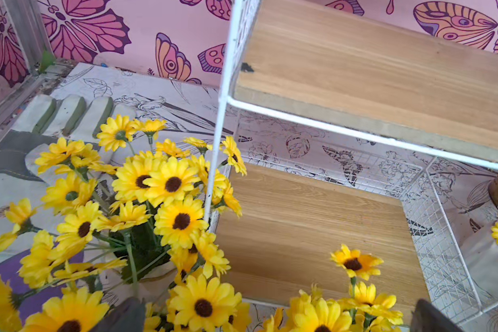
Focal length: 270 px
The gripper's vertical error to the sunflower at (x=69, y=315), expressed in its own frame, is 4 cm down.
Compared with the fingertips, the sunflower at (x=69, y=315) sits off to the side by 11 cm left.
